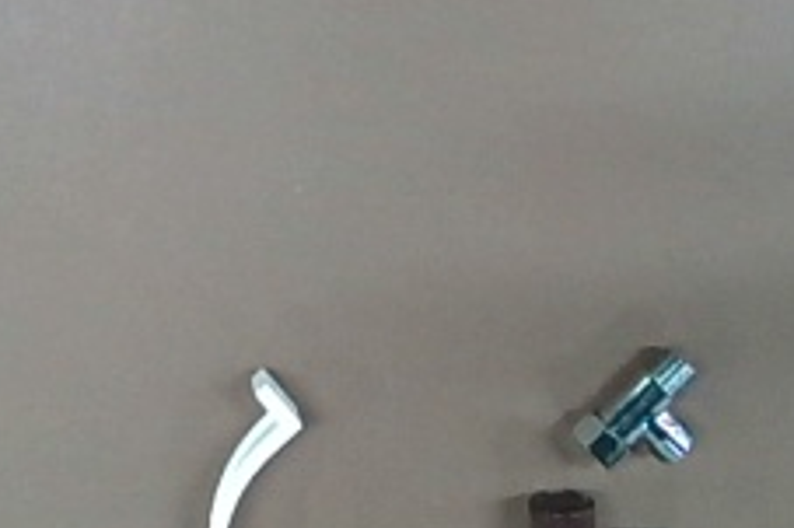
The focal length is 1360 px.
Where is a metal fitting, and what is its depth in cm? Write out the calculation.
Pixel: (634, 414)
Edges: (606, 464), (695, 370)
Size in the image = √((695 - 606)² + (464 - 370)²) = 129 px
Actual size ≈ 5.7 cm
Distance from the camera = focal length × actual size / size in the image = 1360 × 5.7 / 129 = 60.1 cm
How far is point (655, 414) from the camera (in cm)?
59.2
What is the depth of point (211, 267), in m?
0.61
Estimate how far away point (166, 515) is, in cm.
61.4
